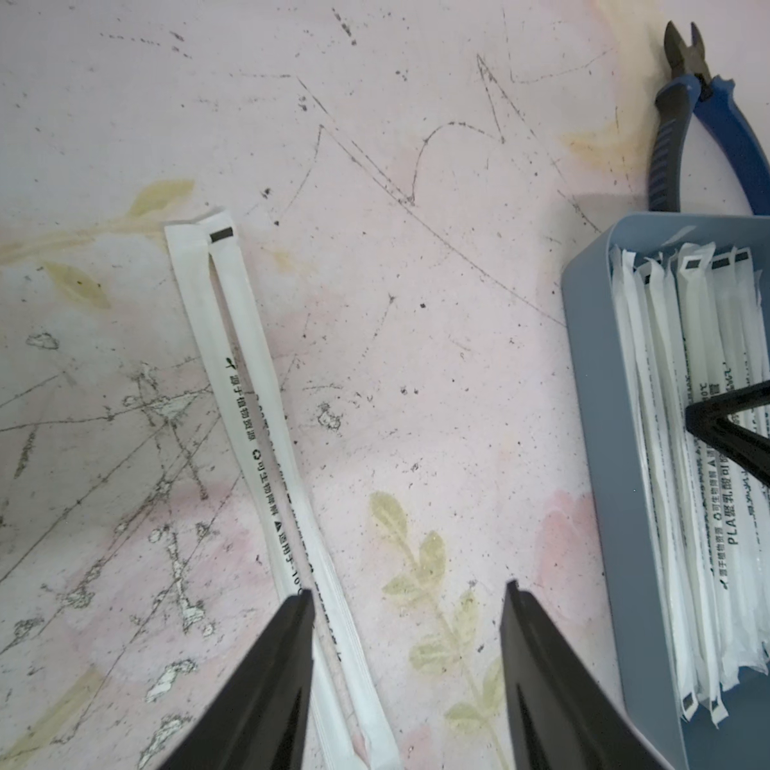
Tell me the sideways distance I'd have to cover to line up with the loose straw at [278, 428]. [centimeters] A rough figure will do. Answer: Centering the tool tip on the loose straw at [278, 428] calls for a sideways translation of 6 cm to the left.
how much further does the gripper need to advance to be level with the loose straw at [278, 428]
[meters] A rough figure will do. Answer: The approach-axis offset between the TCP and the loose straw at [278, 428] is 0.09 m.
